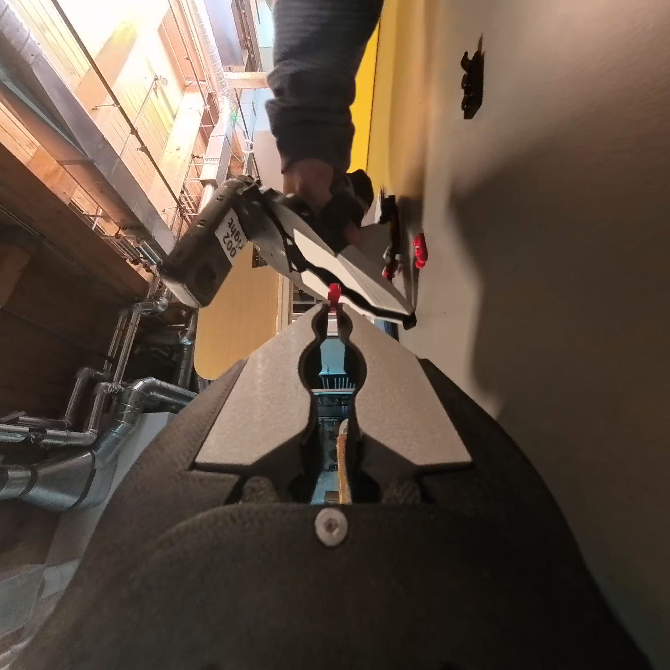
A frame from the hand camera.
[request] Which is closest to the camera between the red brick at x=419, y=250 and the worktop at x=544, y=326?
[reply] the worktop
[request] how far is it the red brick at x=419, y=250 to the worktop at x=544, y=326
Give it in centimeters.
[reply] 11.1 cm
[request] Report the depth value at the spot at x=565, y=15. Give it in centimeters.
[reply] 6.9 cm
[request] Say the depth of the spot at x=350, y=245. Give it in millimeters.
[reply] 194 mm
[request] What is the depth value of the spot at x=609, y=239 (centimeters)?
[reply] 5.8 cm
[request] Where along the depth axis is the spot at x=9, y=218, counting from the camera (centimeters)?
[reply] 206.5 cm
